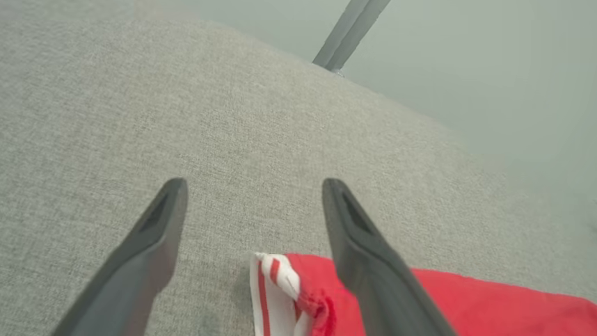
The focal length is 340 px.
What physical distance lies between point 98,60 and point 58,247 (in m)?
0.134

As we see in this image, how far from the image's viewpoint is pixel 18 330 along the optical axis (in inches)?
4.27

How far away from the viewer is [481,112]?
79.1 centimetres

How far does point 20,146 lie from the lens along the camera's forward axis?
14.7 cm

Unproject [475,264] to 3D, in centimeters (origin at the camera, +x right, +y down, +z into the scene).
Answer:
(13.2, 7.2, 27.5)

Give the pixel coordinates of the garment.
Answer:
(529, 334)

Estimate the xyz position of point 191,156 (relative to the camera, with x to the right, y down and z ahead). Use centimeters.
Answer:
(-6.4, -0.7, 19.7)

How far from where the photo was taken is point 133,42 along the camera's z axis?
24.0cm

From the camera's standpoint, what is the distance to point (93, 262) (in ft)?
0.444

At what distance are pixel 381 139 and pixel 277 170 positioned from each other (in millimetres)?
136

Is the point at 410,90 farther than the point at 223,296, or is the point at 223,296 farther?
the point at 410,90

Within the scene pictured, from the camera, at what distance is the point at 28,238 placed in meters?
0.127

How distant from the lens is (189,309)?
146mm

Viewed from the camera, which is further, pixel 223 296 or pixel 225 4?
pixel 225 4

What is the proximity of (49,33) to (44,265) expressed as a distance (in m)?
0.164

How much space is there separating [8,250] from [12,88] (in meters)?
0.098

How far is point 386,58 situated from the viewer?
0.696m

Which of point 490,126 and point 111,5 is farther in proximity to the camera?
point 490,126
